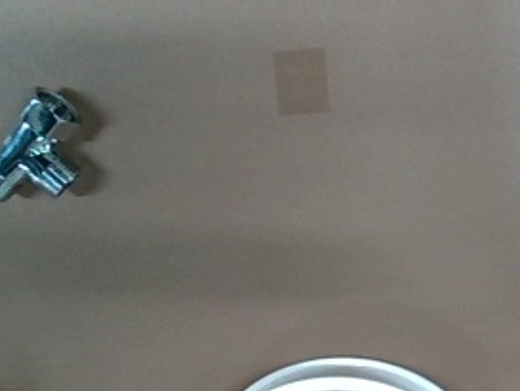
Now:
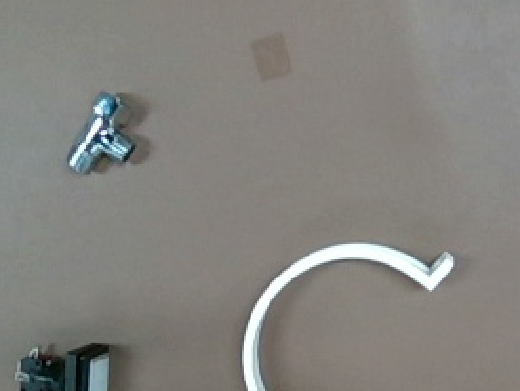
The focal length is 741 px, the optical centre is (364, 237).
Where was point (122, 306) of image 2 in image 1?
[38, 378]
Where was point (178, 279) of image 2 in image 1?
[119, 358]
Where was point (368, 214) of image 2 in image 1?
[396, 325]
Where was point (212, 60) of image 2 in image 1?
[211, 67]
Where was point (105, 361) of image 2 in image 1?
out of view
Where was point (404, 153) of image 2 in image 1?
[465, 255]
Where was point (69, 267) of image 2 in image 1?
out of view
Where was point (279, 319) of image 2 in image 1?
out of view
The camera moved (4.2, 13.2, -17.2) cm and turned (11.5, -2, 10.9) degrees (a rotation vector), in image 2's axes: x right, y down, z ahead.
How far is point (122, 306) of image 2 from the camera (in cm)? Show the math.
Match in image 1: (38, 378)
Lens distortion: small
Corrected for the turn = (38, 378) rotated by (-11.5, 2, -10.9) degrees = (96, 598)
Shift in y = 598 − 306 = 292 px
Pixels from centre = 598 − 237 = 361 px
Depth = (focal length × move down − pixels from centre × move ahead) / shift = (741 × 13.2 − 361 × (-17.2)) / 292 = (9781.2 − (-6209.2)) / 292 = 15990.4 / 292 = 54.8 cm
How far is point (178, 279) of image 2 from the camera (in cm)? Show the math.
Match in image 1: (119, 358)
Lens distortion: small
Corrected for the turn = (119, 358) rotated by (-11.5, 2, -10.9) degrees = (176, 560)
Shift in y = 560 − 279 = 281 px
Pixels from centre = 560 − 237 = 323 px
Depth = (focal length × move down − pixels from centre × move ahead) / shift = (741 × 13.2 − 323 × (-17.2)) / 281 = (9781.2 − (-5555.6)) / 281 = 15336.8 / 281 = 54.6 cm
